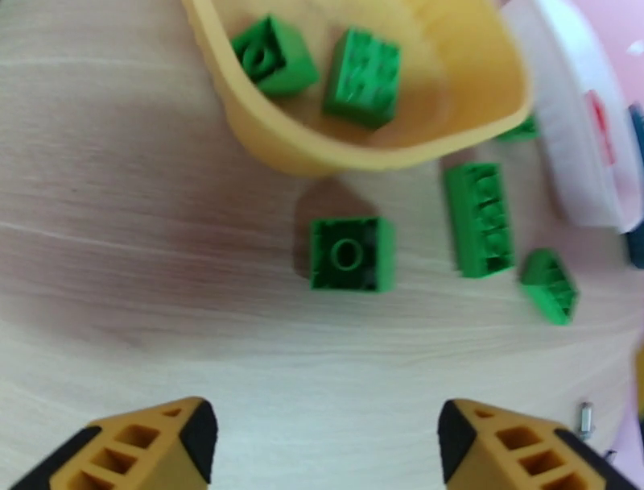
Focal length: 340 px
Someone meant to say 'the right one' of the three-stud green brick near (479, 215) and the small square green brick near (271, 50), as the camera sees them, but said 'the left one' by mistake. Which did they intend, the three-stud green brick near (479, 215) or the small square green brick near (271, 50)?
The three-stud green brick

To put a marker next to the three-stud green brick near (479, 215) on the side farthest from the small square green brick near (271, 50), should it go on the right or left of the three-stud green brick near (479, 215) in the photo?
Right

